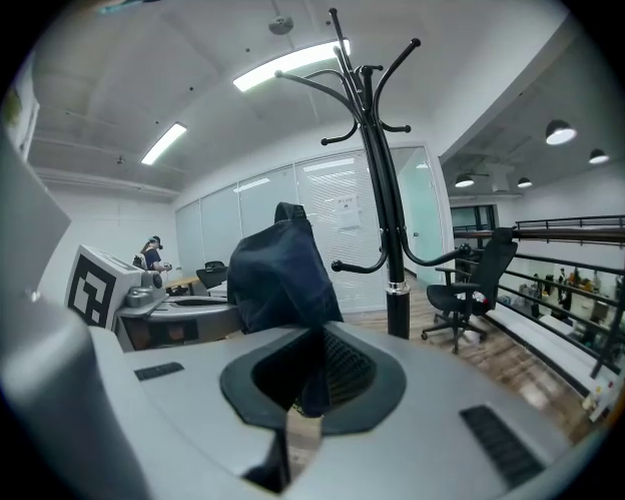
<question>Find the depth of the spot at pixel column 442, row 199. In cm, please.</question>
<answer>Close to 165.4 centimetres.</answer>
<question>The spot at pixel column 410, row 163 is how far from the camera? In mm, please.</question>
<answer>Approximately 2130 millimetres.</answer>
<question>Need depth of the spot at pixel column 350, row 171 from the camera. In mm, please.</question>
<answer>It's about 1988 millimetres away.</answer>
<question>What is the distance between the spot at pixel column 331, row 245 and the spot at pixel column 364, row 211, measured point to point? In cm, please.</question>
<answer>Straight line: 67.2 centimetres.</answer>
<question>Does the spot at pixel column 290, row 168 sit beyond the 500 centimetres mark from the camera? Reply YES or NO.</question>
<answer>NO</answer>
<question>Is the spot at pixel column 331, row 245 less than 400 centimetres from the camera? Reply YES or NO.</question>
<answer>YES</answer>
